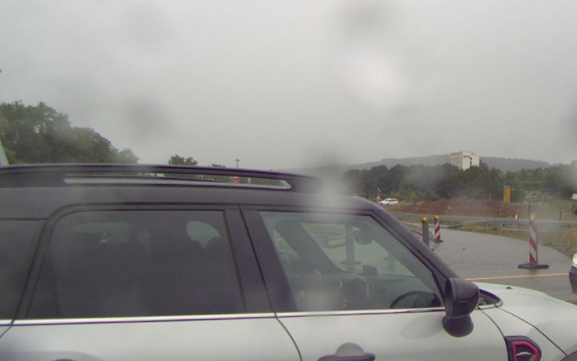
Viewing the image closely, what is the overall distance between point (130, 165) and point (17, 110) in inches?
247

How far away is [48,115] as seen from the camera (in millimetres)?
8128

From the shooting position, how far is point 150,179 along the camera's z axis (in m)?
2.40

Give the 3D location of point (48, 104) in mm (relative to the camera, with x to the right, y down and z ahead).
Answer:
(-2887, -881, 8113)

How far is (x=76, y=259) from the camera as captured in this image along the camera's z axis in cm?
208

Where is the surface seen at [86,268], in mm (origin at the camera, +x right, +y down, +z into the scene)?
(-637, 274, 2084)

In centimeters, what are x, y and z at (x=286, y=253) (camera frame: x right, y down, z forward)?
(0, 27, 240)

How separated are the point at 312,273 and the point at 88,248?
0.82 metres

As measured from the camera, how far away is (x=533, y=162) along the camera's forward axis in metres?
16.9

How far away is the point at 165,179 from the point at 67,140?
6.25 meters

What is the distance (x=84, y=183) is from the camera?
2.13 m

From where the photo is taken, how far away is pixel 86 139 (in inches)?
329

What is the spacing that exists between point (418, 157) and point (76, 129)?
93.9 ft

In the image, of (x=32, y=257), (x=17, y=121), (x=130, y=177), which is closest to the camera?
(x=32, y=257)

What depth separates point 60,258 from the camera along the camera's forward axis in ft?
6.95

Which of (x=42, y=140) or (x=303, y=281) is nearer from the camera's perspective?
(x=303, y=281)

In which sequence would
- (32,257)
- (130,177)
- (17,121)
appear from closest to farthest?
(32,257), (130,177), (17,121)

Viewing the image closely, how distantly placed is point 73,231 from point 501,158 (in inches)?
651

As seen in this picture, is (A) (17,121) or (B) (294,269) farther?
(A) (17,121)

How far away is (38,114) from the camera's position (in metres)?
8.06

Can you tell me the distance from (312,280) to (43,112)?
6487 mm

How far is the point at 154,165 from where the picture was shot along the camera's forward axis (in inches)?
91.5
